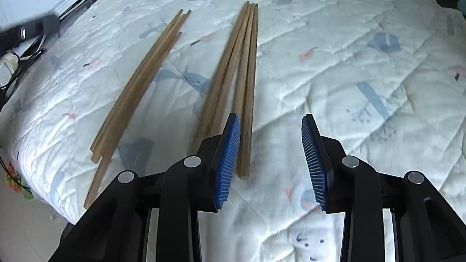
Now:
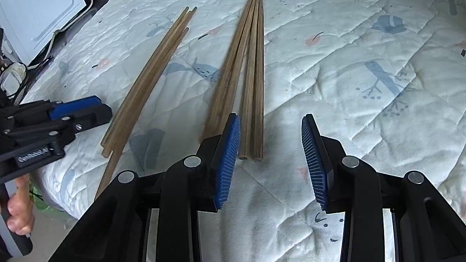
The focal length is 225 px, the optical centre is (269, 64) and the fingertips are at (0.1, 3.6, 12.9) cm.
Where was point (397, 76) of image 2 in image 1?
[388, 99]
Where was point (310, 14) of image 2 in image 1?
[306, 26]
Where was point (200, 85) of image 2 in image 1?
[190, 95]
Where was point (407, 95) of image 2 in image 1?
[396, 120]
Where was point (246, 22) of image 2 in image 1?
[240, 30]
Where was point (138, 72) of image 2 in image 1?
[129, 76]
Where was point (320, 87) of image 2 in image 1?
[310, 107]
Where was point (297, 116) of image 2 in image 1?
[285, 135]
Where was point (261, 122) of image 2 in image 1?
[249, 138]
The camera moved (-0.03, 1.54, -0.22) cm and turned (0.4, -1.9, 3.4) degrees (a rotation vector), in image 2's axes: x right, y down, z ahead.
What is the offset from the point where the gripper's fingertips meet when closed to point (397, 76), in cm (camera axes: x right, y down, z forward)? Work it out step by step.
Same point in image 1: (388, 99)
Lens distortion: too large to triangulate
Depth ≈ 17.7 cm
Right of the camera ≈ 11.5 cm
Down from the camera ≈ 1.1 cm
Offset = (right, down, depth) - fingertips = (11.5, 1.1, 17.7) - (0.1, 3.6, 12.9) = (11.4, -2.5, 4.8) cm
Would the fingertips close on that exact spot? no
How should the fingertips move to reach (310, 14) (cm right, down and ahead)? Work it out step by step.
Same point in image 1: (306, 26)
Lens distortion: too large to triangulate
Depth ≈ 27.4 cm
Right of the camera ≈ 5.2 cm
Down from the camera ≈ -6.3 cm
Offset = (right, down, depth) - fingertips = (5.2, -6.3, 27.4) - (0.1, 3.6, 12.9) = (5.1, -9.9, 14.5) cm
Would the fingertips close on that exact spot? no
